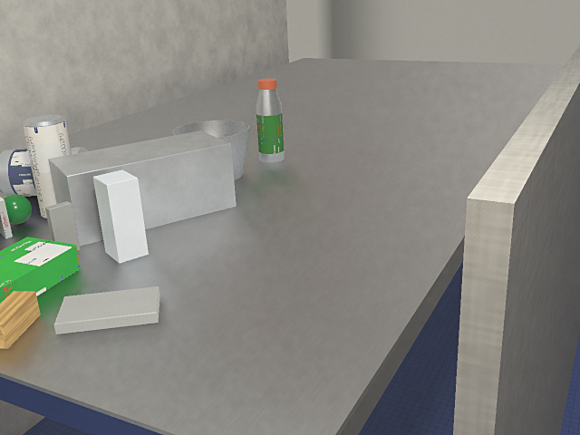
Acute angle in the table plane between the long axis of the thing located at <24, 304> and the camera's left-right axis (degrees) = 83
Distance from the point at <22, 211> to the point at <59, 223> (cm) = 13.2
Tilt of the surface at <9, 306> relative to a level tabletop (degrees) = 0
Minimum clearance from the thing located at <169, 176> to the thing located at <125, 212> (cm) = 3.5
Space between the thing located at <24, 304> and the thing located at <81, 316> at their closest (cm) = 2.2
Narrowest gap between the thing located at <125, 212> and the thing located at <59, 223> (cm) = 3.5
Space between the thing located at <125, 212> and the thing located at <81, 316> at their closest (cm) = 8.9
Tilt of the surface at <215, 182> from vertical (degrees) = 0
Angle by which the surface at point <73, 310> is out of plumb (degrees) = 90
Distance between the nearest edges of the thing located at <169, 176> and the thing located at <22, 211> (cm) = 4.1
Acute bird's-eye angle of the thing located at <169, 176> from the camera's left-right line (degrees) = 32
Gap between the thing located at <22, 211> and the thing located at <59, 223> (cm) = 12.0
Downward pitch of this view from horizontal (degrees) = 22
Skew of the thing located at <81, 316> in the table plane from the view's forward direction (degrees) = 83
